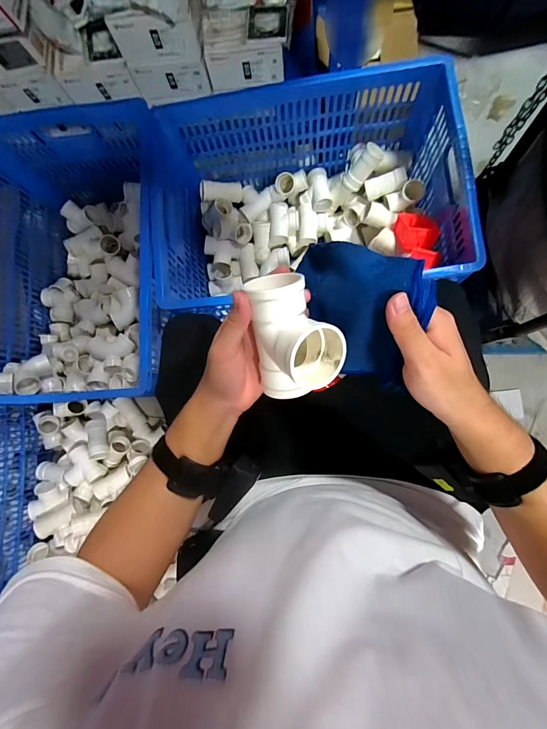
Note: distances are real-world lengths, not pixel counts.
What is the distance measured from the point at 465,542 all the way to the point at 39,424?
110.8cm

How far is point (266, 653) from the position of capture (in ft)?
0.664

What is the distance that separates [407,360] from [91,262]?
1092 mm

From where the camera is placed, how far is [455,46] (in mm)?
1051

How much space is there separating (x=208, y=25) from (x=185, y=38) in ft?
0.227

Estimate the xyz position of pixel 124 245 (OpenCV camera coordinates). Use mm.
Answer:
(-432, -345, 1018)

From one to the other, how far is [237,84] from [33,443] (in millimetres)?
1132

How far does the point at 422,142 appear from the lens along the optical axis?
0.855m

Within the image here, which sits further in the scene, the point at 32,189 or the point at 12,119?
the point at 32,189

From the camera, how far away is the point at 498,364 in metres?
1.020

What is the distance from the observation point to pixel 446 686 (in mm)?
187

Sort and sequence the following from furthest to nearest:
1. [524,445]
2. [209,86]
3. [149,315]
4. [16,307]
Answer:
[16,307], [209,86], [149,315], [524,445]

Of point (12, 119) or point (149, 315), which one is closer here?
point (149, 315)

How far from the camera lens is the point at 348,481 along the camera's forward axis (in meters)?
0.430

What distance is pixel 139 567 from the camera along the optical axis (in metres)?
0.340

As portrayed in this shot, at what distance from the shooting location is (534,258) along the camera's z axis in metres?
0.736

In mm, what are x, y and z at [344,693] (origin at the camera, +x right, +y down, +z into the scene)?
(38, 175, 187)

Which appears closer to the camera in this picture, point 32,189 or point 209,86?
point 209,86

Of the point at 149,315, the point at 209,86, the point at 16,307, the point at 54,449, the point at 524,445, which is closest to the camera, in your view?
the point at 524,445

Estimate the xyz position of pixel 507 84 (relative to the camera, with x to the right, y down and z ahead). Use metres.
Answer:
(0.681, -0.815, 1.023)

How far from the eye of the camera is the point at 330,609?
0.239 metres

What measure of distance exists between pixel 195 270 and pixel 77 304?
0.367 m

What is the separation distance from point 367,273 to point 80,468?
1.057m
